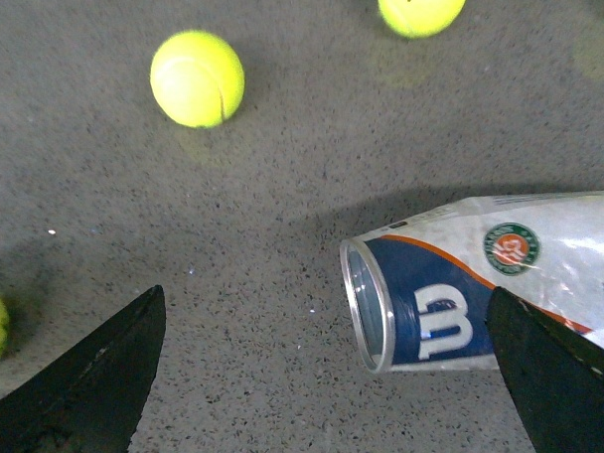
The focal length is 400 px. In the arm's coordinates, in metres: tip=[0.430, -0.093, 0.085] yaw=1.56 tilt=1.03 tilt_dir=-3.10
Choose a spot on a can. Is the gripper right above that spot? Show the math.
Can: pixel (421, 274)
Going straight down, the gripper lands at: (317, 383)
Gap right in the picture ≈ 0.052 m
Gap up in the picture ≈ 0.041 m
Picture right, in the arm's axes = (cos(yaw), sin(yaw)) = (cos(1.56), sin(1.56)) = (0.011, 1.000)
Picture up, in the arm's axes = (-sin(yaw), cos(yaw)) = (-1.000, 0.011)
Move = gap right · picture right + gap up · picture up = 0.052 · (0.011, 1.000) + 0.041 · (-1.000, 0.011) = (-0.040, 0.052) m
New position = tip + move = (0.430, -0.093) + (-0.040, 0.052) = (0.390, -0.041) m
Length of the move = √((-0.040)² + 0.052²) = 0.066 m
Lined up (within 0.02 m)? 0.066 ≥ 0.02, so no
